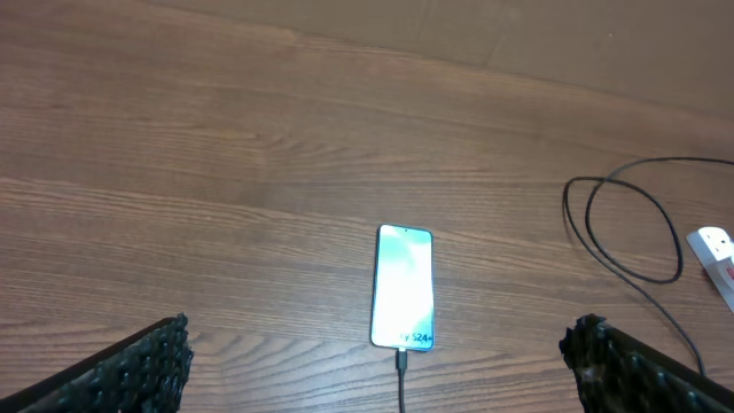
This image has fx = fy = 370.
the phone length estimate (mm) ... 156
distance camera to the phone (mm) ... 488
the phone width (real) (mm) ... 75
